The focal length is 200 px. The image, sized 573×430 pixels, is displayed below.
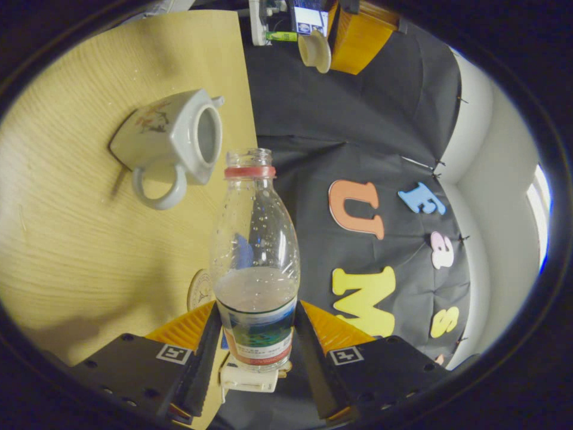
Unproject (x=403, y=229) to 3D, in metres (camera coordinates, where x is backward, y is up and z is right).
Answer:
(-0.790, -0.056, 0.546)

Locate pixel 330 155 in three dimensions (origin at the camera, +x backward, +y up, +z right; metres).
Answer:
(-0.819, 0.298, 0.202)

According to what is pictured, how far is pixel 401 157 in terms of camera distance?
0.881 meters

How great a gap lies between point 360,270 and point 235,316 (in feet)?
2.163

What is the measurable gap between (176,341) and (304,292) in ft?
1.881

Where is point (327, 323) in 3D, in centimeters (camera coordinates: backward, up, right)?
(-9.7, -7.1, 2.7)

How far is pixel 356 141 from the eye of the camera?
88.9 centimetres

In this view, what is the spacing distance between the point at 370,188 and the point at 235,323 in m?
0.837

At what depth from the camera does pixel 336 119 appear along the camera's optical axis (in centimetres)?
80.2

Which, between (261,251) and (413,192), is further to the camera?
(413,192)

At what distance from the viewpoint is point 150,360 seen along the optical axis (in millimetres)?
42

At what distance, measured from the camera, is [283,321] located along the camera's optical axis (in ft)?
0.343

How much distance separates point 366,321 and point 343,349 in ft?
2.067

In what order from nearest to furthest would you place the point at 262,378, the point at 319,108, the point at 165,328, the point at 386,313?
the point at 165,328 < the point at 262,378 < the point at 386,313 < the point at 319,108

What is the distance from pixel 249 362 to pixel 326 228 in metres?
0.650

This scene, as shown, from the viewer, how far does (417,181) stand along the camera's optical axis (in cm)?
87.4

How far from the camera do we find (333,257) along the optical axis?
67.4cm

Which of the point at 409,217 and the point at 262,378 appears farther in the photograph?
the point at 409,217

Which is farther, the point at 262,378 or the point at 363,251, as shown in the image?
the point at 363,251

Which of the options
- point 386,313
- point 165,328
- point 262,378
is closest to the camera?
point 165,328

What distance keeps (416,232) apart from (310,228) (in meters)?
0.550

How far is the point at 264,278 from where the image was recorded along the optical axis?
97 mm

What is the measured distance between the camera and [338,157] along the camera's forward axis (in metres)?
0.822
